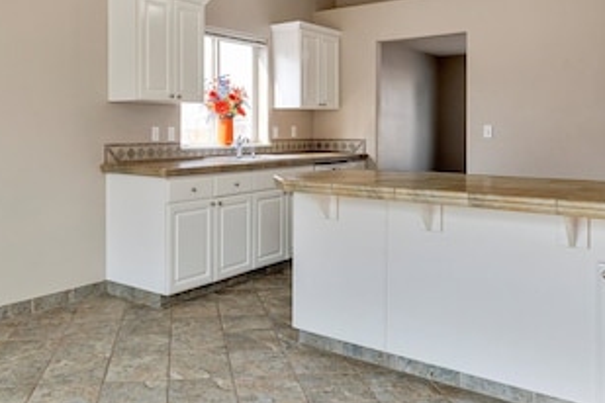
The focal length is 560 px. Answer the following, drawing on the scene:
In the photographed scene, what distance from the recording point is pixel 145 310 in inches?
150

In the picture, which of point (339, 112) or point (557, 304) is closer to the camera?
point (557, 304)

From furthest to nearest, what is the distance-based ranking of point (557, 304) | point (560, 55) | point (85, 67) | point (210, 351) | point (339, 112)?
point (339, 112) → point (560, 55) → point (85, 67) → point (210, 351) → point (557, 304)

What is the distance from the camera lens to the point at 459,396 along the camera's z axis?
9.00 ft

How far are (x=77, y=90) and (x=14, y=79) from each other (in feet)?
1.54

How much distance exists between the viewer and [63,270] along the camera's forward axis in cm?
381

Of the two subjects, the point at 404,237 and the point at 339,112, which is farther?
the point at 339,112

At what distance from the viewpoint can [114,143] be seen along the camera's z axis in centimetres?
408

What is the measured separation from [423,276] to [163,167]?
2.05 m

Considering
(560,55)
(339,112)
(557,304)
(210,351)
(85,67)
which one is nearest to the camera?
(557,304)

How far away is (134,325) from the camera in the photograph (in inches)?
138

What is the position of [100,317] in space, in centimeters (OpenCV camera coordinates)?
(-131, 74, 361)

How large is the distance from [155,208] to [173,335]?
0.89 meters

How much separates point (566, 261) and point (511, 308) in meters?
0.31

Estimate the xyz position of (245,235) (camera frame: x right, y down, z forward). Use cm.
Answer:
(-46, 25, 442)

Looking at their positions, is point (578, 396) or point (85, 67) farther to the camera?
point (85, 67)

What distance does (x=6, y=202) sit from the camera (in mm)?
3430

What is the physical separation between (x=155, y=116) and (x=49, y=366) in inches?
85.0

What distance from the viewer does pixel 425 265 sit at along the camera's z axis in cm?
279

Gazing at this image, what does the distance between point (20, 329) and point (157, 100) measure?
1780 millimetres

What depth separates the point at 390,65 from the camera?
671 centimetres

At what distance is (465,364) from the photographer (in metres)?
2.76

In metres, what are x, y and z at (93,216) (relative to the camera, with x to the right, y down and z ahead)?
(-1.53, 0.10, 3.98)
